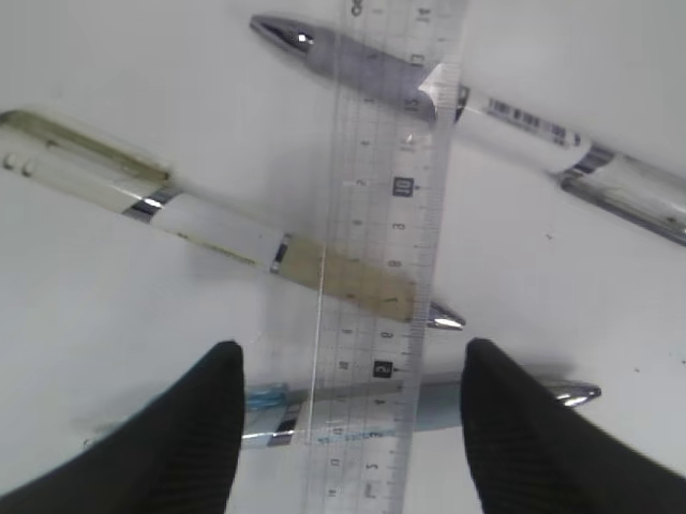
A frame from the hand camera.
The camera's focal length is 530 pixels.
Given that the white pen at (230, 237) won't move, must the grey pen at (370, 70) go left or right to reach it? left
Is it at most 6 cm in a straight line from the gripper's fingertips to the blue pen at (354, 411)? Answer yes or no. yes
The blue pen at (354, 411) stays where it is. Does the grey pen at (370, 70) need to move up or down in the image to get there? down
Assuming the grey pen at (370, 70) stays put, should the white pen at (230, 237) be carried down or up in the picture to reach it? up
